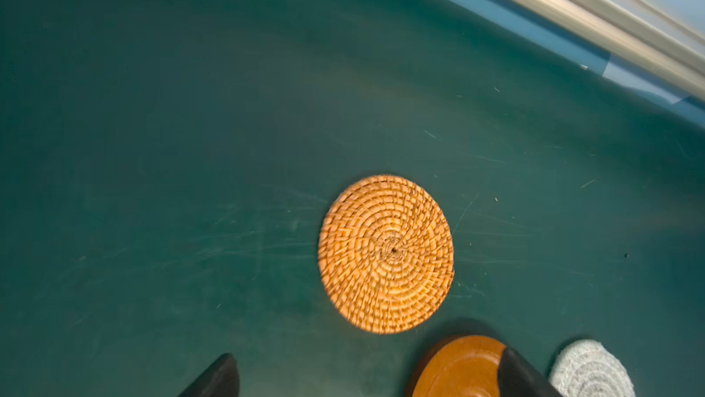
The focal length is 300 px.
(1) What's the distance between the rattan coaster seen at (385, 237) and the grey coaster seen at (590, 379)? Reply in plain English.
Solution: Around 215 mm, point to point.
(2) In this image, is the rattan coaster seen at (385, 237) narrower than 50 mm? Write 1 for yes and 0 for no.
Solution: 0
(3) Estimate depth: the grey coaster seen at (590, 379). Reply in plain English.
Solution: Roughly 252 mm from the viewpoint.
